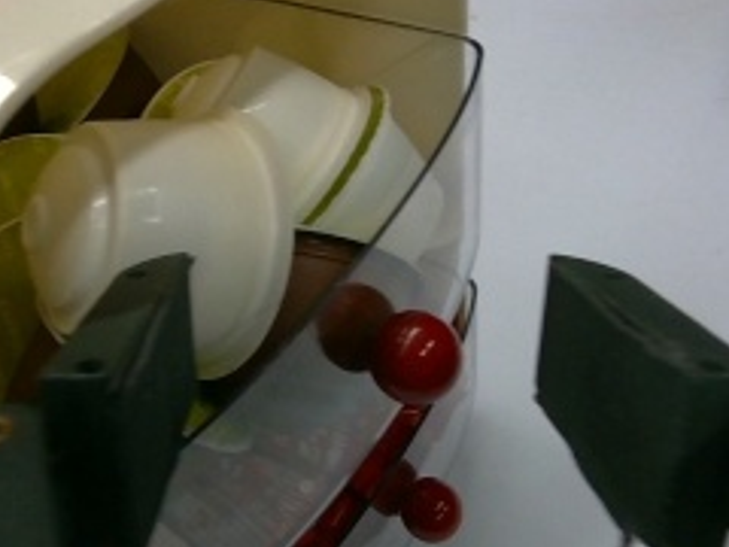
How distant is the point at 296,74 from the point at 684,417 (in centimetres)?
10.7

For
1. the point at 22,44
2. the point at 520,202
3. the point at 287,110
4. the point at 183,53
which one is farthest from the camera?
the point at 520,202

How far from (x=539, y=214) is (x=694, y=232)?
68 millimetres

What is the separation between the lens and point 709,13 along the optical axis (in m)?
0.411

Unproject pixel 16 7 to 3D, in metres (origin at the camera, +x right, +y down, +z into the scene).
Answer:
(-0.042, -0.032, 0.075)

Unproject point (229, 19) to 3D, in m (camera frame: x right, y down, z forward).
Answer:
(-0.036, -0.067, 0.170)

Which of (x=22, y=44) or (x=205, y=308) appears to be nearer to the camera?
(x=22, y=44)

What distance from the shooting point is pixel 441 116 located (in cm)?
15.8

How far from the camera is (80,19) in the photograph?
71 millimetres

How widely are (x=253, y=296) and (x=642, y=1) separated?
16.63 inches

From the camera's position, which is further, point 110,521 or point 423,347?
point 423,347

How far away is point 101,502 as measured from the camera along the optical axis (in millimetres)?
69

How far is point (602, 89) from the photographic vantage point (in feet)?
1.248

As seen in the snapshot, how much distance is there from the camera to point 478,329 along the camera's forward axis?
290 millimetres

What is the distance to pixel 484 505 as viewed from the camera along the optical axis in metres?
0.242

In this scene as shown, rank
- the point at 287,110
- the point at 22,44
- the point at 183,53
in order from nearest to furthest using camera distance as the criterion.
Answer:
the point at 22,44 < the point at 287,110 < the point at 183,53

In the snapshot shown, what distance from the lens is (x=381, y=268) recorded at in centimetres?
12.0

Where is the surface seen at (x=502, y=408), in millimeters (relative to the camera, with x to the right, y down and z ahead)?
(54, 53, 265)

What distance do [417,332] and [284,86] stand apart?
63 mm

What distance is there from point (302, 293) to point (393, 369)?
0.071ft

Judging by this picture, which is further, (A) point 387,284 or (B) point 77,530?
(A) point 387,284

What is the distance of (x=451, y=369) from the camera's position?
0.119 metres
